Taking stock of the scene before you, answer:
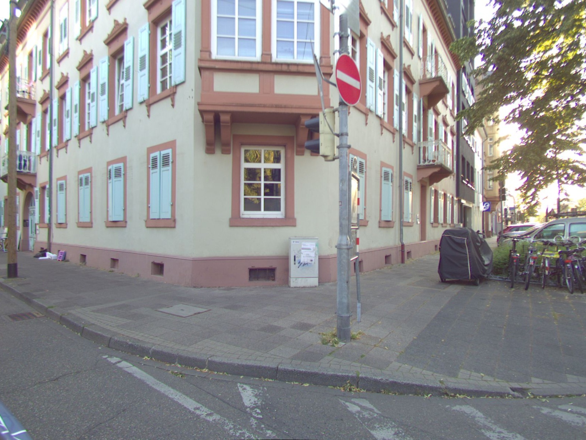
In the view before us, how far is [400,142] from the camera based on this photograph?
12706mm

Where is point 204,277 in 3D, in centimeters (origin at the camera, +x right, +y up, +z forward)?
(-190, -118, 773)

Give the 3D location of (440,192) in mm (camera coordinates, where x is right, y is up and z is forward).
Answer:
(7551, 1372, 18991)

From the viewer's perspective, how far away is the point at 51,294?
7440 millimetres

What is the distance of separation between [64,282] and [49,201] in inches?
309

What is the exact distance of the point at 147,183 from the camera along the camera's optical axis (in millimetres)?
9225

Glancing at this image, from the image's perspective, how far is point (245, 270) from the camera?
25.9 ft

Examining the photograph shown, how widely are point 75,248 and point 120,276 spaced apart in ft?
14.5

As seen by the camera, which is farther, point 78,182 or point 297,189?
point 78,182

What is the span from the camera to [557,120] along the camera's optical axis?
444 inches

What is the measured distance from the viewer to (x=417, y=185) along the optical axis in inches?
595

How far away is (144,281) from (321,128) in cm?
641

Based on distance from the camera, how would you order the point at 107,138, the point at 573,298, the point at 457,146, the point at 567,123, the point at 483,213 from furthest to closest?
1. the point at 483,213
2. the point at 457,146
3. the point at 567,123
4. the point at 107,138
5. the point at 573,298

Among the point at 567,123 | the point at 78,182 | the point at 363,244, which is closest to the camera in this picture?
the point at 363,244

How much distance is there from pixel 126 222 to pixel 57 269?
3469 mm

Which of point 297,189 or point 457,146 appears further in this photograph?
point 457,146

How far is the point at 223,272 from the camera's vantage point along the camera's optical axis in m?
7.81

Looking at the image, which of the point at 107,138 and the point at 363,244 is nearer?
the point at 363,244

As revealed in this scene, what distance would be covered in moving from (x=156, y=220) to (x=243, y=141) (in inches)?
117

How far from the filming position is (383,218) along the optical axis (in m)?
11.2

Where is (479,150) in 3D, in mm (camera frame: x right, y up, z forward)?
(18370, 6631, 36650)

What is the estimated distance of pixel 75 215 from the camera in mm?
13030

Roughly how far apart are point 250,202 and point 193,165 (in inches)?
58.2
